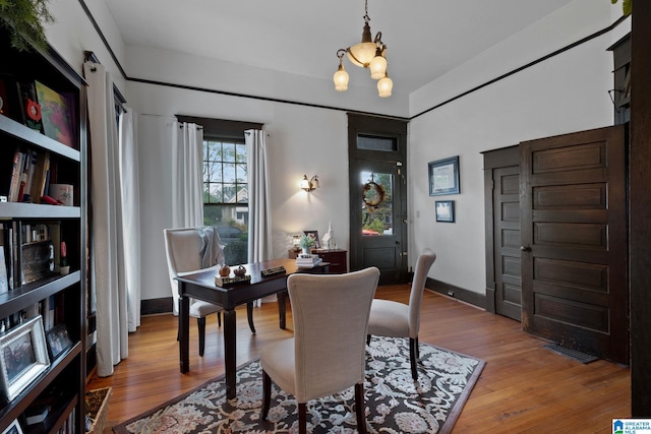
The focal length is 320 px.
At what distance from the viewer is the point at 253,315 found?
4090 mm

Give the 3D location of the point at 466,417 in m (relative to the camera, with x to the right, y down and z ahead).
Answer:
(0.92, 1.31, 2.06)

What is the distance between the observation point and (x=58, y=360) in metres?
1.42

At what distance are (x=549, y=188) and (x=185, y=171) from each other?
166 inches

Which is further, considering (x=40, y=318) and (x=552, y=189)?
(x=552, y=189)

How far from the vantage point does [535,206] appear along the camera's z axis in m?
3.33

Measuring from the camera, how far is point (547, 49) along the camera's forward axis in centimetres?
352

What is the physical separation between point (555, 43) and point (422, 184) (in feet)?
8.35

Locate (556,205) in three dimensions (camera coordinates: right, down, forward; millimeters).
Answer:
(2313, -112, 3158)

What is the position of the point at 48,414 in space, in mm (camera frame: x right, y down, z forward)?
(-1255, 894, 1431)

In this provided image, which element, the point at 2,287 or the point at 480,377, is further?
the point at 480,377

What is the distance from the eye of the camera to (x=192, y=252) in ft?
11.1

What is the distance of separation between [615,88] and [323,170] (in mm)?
3517

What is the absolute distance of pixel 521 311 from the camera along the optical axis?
3623 mm

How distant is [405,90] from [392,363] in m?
4.60

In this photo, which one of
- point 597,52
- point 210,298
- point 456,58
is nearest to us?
point 210,298

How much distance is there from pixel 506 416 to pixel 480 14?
151 inches

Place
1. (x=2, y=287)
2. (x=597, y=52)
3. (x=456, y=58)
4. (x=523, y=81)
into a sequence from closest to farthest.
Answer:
(x=2, y=287), (x=597, y=52), (x=523, y=81), (x=456, y=58)

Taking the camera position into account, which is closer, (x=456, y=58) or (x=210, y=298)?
(x=210, y=298)

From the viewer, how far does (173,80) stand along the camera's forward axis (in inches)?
166

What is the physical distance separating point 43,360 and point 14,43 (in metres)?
1.24

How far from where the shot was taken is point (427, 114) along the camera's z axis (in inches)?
210

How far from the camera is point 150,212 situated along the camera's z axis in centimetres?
410
